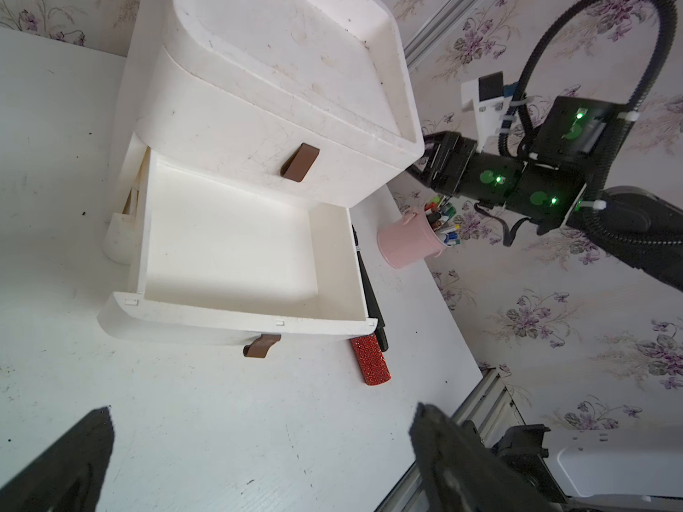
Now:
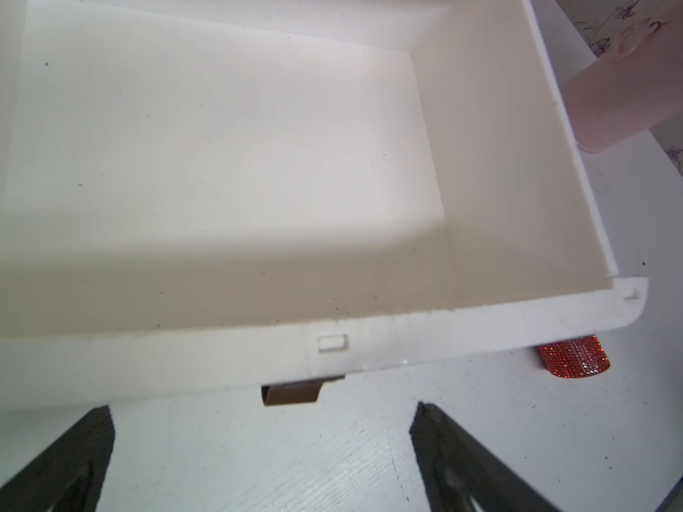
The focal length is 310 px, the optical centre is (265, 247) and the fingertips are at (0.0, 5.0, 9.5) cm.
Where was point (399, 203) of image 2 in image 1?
[299, 281]
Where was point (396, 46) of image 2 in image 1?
[302, 207]
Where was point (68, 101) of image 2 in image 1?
[167, 217]
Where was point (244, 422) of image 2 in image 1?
[209, 395]
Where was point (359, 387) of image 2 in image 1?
[271, 383]
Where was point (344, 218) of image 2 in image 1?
[275, 286]
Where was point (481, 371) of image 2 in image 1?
[333, 381]
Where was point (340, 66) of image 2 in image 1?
[279, 217]
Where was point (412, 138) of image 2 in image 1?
[307, 254]
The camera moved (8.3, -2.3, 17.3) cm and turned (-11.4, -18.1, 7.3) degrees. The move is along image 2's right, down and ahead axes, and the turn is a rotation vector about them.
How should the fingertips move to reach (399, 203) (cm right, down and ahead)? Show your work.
Same point in image 1: (299, 281)
Lens distortion: small
Corrected for the turn = (299, 281) rotated by (11.4, 18.1, -7.3) degrees = (406, 207)
Parallax in x = 406 - 399 = 7 px, too small to triangulate
Depth ≈ 18.3 cm
Right of the camera ≈ 7.9 cm
Down from the camera ≈ -2.4 cm
From the fingertips = (right, down, depth) - fingertips = (7.9, -2.4, 18.3) - (0.0, 5.0, 9.5) = (7.9, -7.4, 8.8) cm
Between the fingers? no
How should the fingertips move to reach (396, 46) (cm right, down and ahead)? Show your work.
Same point in image 1: (302, 207)
Lens distortion: small, but non-square pixels can throw off triangulation
Depth ≈ 18.5 cm
Right of the camera ≈ 7.8 cm
Down from the camera ≈ -11.2 cm
From the fingertips = (right, down, depth) - fingertips = (7.8, -11.2, 18.5) - (0.0, 5.0, 9.5) = (7.8, -16.2, 9.0) cm
Between the fingers? no
